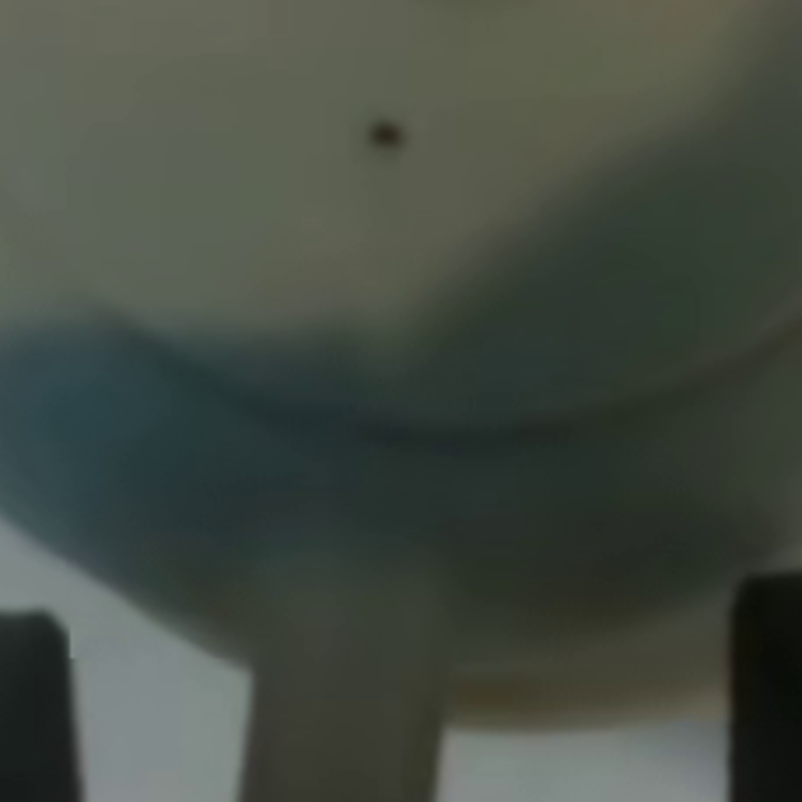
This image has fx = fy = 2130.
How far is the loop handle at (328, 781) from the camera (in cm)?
11.5
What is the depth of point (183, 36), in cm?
11.1
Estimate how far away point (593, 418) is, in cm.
11.2
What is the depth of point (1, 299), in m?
0.117
